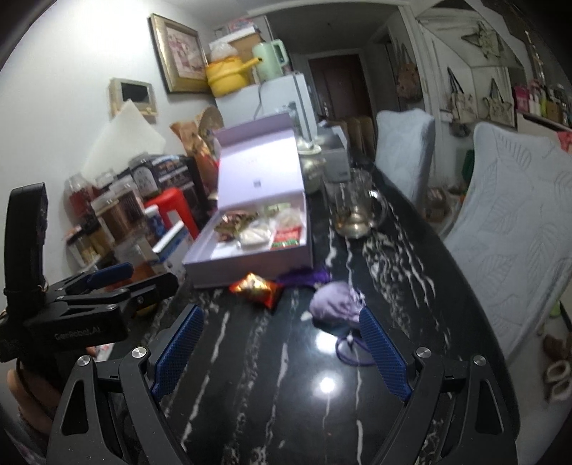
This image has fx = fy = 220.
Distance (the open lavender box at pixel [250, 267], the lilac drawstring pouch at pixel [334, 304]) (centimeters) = 15.7
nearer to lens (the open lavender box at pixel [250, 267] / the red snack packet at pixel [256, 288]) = red snack packet
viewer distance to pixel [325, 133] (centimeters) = 59.5
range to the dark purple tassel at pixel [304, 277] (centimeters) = 33.6
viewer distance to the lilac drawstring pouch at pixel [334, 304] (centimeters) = 24.7
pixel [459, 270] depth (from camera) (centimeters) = 25.9
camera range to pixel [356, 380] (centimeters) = 19.0
